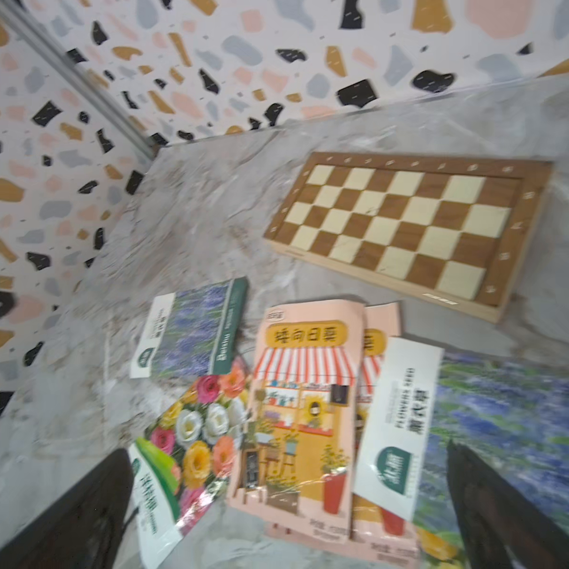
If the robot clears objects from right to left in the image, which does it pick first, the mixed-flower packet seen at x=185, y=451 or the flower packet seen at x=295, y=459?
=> The flower packet
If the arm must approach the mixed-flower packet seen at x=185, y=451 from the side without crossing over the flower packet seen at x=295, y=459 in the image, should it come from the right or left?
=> Left
